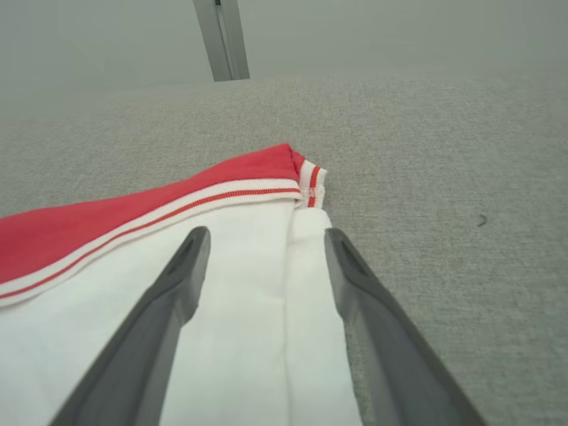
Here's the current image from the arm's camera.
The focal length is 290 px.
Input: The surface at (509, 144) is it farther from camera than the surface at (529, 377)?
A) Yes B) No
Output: A)
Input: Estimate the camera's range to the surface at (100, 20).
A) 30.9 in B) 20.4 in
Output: B)
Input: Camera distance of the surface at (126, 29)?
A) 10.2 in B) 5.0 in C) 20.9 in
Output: C)
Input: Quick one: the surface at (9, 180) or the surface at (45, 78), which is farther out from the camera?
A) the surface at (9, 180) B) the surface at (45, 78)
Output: B)
